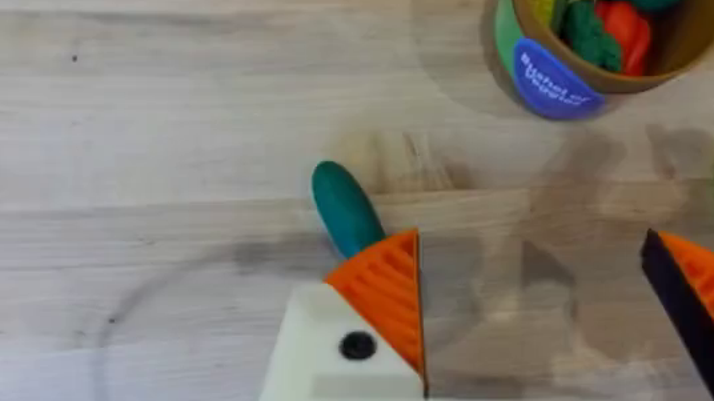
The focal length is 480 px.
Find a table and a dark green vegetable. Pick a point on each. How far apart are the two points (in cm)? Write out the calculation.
Table: at (156, 119), depth ≈ 33.1 cm
Dark green vegetable: at (347, 208), depth ≈ 31.2 cm
Gap across the image ≈ 14.7 cm
Depth gap = 33.1 - 31.2 = 1.9 cm
Straight-line distance = sqrt(gap across the image^2 + depth gap^2) = sqrt(14.7^2 + 1.9^2) = 14.8 cm
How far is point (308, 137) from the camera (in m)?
0.345
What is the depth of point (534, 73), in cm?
31.7
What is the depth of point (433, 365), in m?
0.341
